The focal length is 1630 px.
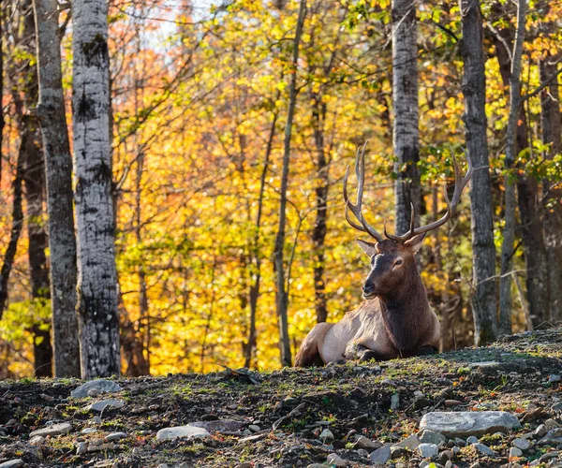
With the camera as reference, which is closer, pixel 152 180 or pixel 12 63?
pixel 12 63

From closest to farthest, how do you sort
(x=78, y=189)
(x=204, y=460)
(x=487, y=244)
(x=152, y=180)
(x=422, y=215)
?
(x=204, y=460) → (x=78, y=189) → (x=487, y=244) → (x=422, y=215) → (x=152, y=180)

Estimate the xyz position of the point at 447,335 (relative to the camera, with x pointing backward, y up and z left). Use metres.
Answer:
(-42.62, -2.66, -4.35)

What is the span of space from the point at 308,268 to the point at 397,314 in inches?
953

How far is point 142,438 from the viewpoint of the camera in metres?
9.55

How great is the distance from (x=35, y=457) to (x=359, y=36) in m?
33.3

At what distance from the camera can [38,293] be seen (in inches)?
1366

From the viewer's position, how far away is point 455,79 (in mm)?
34562

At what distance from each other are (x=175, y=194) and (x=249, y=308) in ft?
12.2

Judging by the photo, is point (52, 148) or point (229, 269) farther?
point (229, 269)

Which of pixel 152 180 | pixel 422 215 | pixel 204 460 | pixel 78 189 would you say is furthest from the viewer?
pixel 152 180

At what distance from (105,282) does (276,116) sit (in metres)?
24.2

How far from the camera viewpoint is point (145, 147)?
123 ft

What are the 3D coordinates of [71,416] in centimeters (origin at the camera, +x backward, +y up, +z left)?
(-1062, -120, 137)

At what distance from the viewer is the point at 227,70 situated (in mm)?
36531

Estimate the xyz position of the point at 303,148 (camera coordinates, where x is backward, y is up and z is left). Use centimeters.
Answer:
(-4362, 230, -62)

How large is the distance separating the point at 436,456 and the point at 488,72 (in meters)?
28.0

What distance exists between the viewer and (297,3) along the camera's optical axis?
3572 centimetres

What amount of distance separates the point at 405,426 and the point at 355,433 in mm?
298

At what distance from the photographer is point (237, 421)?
10055 millimetres

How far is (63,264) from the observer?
20.8 m

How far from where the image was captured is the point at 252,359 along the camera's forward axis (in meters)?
45.5

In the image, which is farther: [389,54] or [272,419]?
[389,54]
